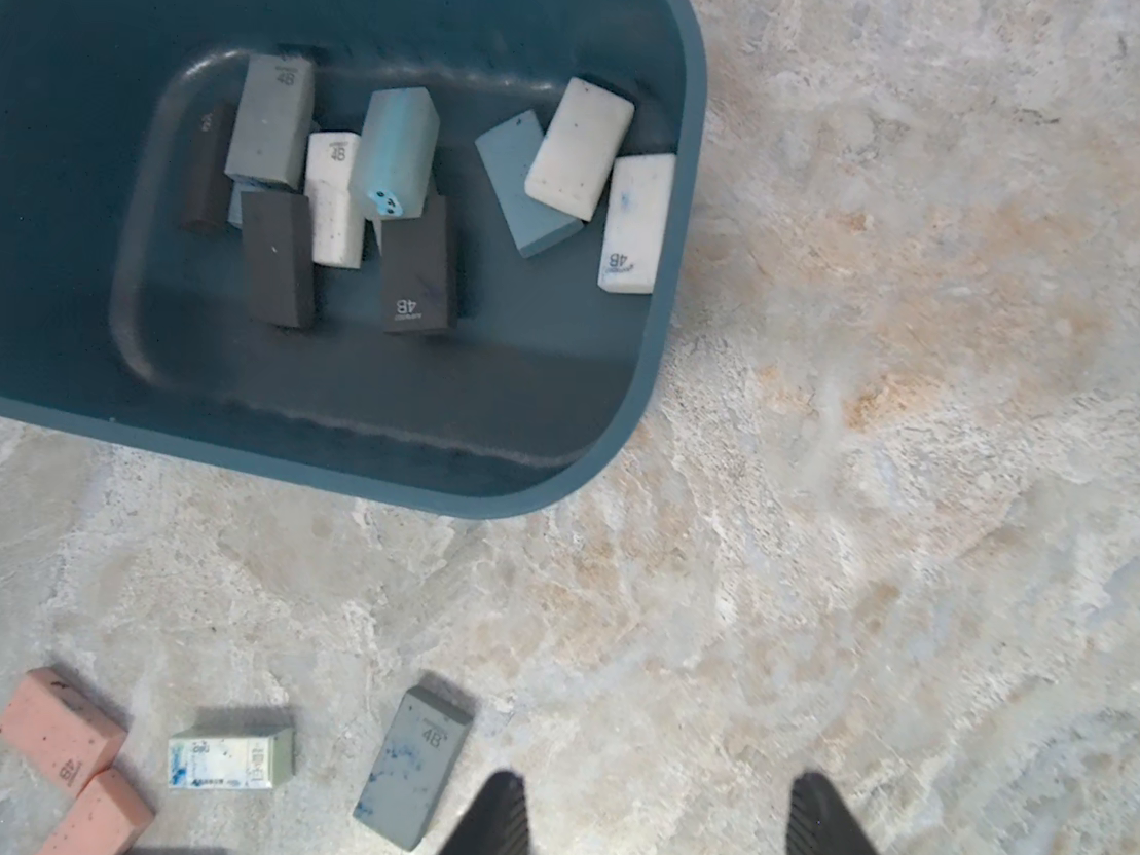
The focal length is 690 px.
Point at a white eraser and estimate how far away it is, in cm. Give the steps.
Position in the image: (594, 116)
Endpoints: (554, 207), (606, 91)
Size in pixels = √((606 − 554)² + (207 − 91)²) = 127 px
True size ≈ 4.5 cm
Depth = focal length × true size / size in pixels = 690 × 4.5 / 127 = 24.4 cm
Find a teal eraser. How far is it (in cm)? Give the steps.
Position in the image: (539, 227)
Endpoints: (500, 124), (554, 243)
Size in pixels = √((554 − 500)² + (243 − 124)²) = 131 px
True size ≈ 4.7 cm
Depth = focal length × true size / size in pixels = 690 × 4.7 / 131 = 24.8 cm
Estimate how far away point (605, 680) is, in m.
0.242
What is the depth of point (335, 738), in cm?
25.4
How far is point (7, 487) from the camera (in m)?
0.283
